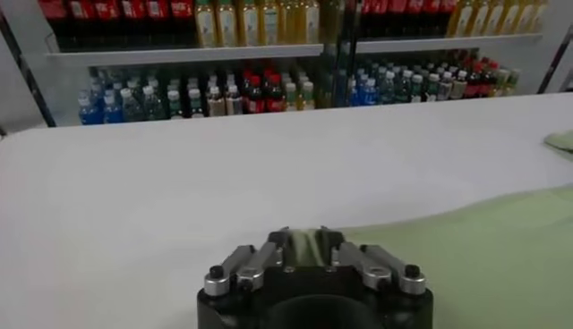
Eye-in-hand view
Question: Does pixel (411, 212) fall at a range of less than 600 mm from the camera?
Answer: yep

Question: how far pixel (200, 147) from pixel (512, 146)
Roughly is fine.
Answer: 373 mm or so.

Question: How far does pixel (150, 302) lie from the point of view of this shot? Roughly is fine.
Answer: It's 183 mm away.

Question: Let me know the depth of pixel (512, 146). Roughly is fine.
Answer: It's about 358 mm away.

Question: Is pixel (134, 193) in excess of 560 mm from the lens?
Answer: nope

